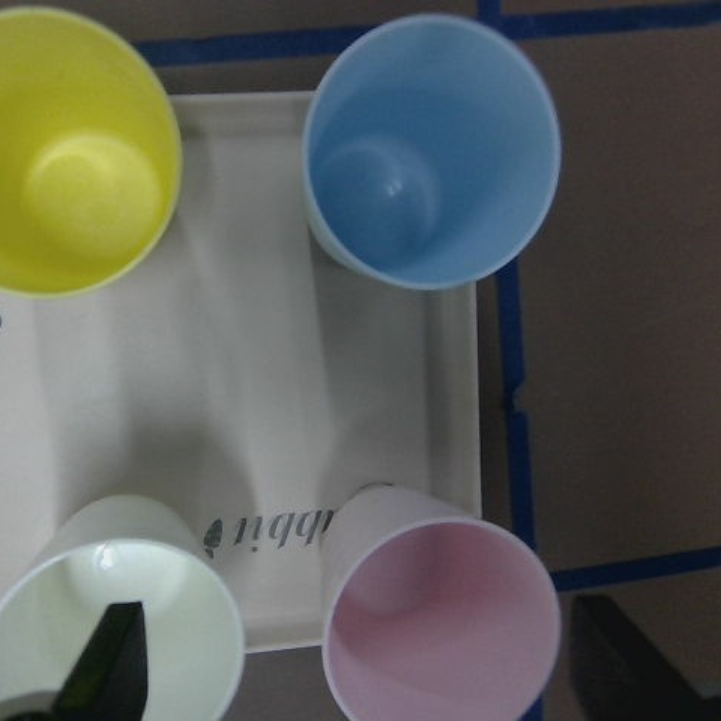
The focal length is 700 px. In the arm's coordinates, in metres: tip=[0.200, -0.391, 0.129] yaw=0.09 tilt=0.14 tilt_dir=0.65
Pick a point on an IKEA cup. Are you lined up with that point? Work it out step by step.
IKEA cup: pixel (41, 149)
Going straight down, the gripper lands at: (297, 489)
Gap right in the picture ≈ -0.091 m
Gap up in the picture ≈ 0.133 m
Picture right, in the arm's axes = (cos(yaw), sin(yaw)) = (cos(0.09), sin(0.09)) = (0.996, 0.090)
Picture up, in the arm's axes = (-sin(yaw), cos(yaw)) = (-0.090, 0.996)
Move = gap right * picture right + gap up * picture up = -0.091 * (0.996, 0.090) + 0.133 * (-0.090, 0.996) = (-0.103, 0.124) m
Target = tip + move = (0.200, -0.391) + (-0.103, 0.124) = (0.097, -0.267) m
Length of the move = sqrt((-0.103)^2 + 0.124^2) = 0.161 m
Lined up (within 0.02 m)? 0.161 >= 0.02, so no
